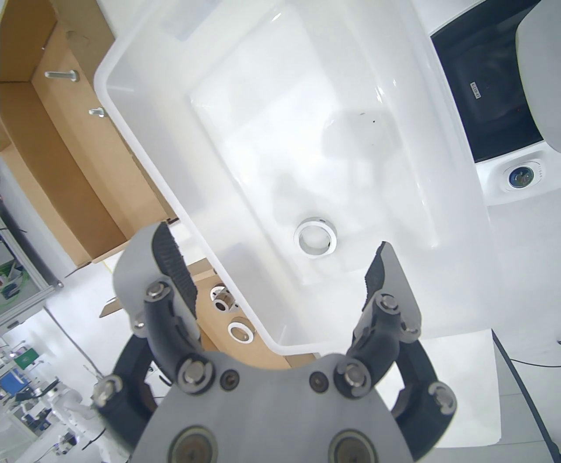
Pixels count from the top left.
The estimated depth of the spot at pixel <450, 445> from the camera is 33.2 cm.
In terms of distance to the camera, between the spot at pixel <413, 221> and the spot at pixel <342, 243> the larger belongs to the spot at pixel <342, 243>.
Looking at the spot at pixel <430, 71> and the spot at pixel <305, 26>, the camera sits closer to the spot at pixel <430, 71>.
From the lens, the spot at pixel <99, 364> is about 283.2 cm away.
